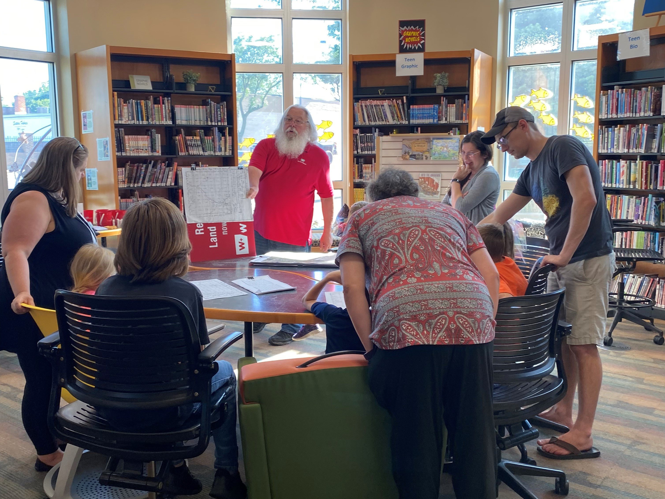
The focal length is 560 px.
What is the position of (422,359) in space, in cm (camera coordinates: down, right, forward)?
(30, 24, 151)

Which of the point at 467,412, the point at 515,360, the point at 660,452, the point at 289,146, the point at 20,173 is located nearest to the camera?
the point at 467,412

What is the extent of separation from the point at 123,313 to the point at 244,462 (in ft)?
1.76

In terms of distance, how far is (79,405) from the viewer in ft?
6.09

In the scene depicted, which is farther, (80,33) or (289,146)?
(80,33)

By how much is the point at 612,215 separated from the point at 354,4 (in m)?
3.64

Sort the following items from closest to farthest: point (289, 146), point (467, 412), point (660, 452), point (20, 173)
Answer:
point (467, 412) → point (660, 452) → point (289, 146) → point (20, 173)

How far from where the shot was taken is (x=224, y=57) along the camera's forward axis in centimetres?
607

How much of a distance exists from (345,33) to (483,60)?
1.72 meters

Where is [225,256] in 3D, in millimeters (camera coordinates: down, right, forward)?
(43, -615, 3211)

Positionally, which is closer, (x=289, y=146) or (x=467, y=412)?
(x=467, y=412)

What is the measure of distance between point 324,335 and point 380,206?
2.73 m

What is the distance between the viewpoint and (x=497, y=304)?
1.78 metres

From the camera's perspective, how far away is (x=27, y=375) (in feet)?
7.23

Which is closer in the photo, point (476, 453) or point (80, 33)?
point (476, 453)

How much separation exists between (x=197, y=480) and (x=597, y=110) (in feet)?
15.6

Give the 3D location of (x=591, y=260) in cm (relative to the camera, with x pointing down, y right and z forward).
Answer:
(5, 113, 243)

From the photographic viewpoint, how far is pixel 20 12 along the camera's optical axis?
5.82 m

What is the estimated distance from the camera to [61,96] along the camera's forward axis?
6.16 meters

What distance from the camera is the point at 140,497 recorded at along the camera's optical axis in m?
2.17

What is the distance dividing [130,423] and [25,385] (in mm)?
787

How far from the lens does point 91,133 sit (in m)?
5.96

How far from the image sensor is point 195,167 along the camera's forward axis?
314cm
